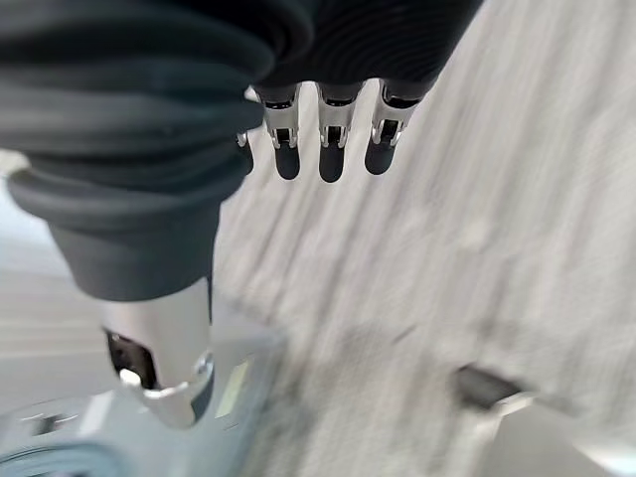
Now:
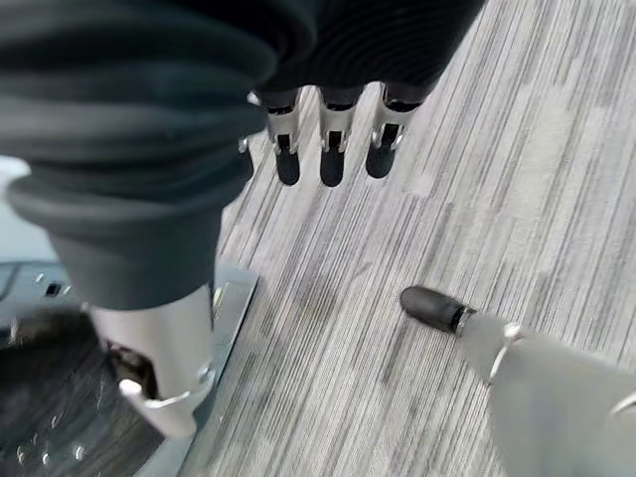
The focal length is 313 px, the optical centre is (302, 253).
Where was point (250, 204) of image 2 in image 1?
[271, 248]
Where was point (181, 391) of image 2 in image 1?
on the gripper
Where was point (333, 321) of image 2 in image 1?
[373, 393]
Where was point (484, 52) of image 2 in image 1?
[543, 72]
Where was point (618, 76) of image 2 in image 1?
out of view
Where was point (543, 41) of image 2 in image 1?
[615, 60]
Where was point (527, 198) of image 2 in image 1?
[608, 254]
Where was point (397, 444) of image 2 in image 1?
out of view
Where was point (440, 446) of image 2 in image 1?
out of view
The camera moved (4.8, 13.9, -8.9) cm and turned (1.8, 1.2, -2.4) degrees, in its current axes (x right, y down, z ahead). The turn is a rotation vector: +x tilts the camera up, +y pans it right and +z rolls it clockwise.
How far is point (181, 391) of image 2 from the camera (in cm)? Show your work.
In image 1: it moves with the camera, so can't triangulate
Depth ~ 7.9 cm
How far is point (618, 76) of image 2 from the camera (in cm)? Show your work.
In image 1: out of view, so can't triangulate
Depth ~ 56.1 cm
